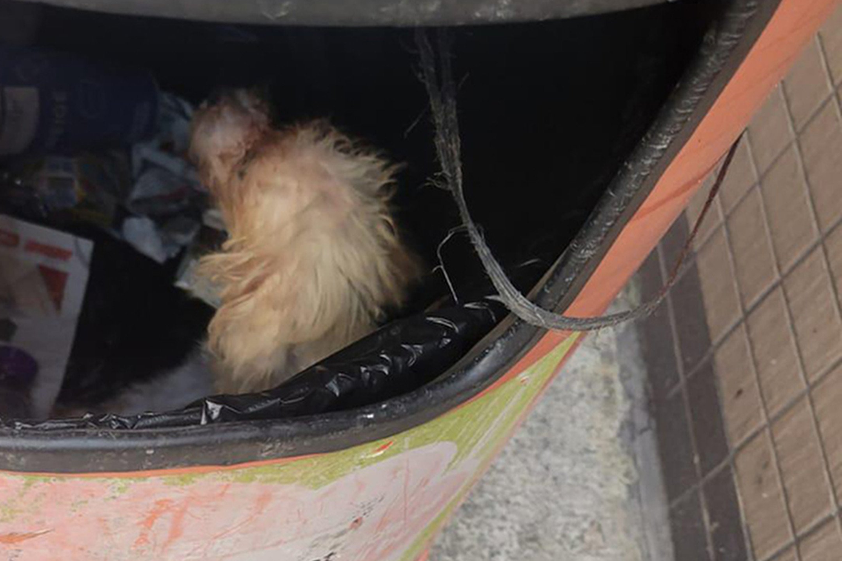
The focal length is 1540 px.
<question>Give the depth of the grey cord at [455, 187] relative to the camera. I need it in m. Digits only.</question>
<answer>0.705</answer>
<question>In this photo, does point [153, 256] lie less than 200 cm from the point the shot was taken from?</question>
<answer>Yes.</answer>
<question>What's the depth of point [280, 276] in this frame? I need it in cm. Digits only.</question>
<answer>82.6</answer>
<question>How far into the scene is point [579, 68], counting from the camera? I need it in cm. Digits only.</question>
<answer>80.4</answer>
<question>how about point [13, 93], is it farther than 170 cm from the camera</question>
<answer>No.</answer>
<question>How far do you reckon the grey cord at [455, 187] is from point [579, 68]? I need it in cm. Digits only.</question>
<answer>14.9</answer>
